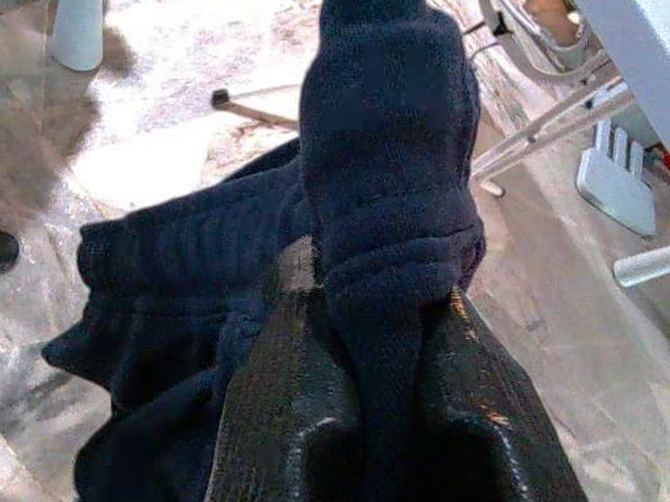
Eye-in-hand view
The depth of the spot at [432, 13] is 84 mm.
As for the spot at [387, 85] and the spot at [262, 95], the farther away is the spot at [262, 95].
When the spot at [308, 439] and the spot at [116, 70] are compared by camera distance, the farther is the spot at [116, 70].
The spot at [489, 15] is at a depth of 930 mm.
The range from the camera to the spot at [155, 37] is 1036 mm.
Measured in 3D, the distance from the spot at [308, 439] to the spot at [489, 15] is 1011 mm.
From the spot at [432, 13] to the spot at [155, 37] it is 1090 mm.
